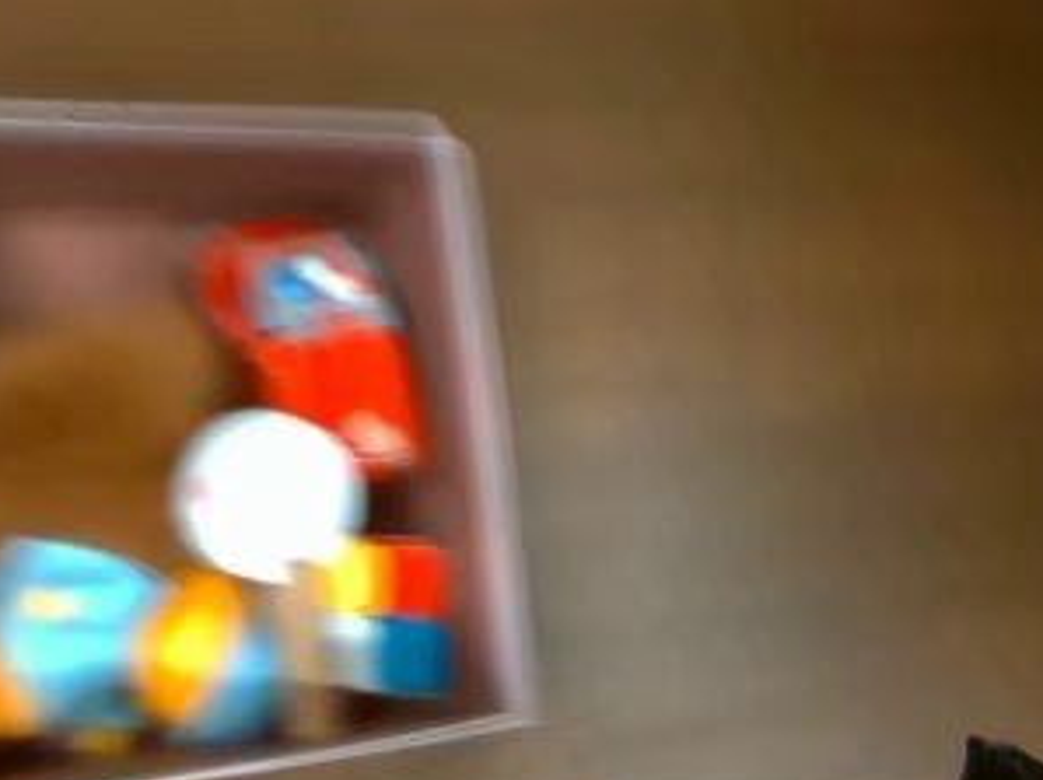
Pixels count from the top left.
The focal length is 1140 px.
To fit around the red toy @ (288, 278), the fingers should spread 0.051m.
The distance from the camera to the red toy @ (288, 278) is 0.387m.
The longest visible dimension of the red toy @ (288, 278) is 0.103m.
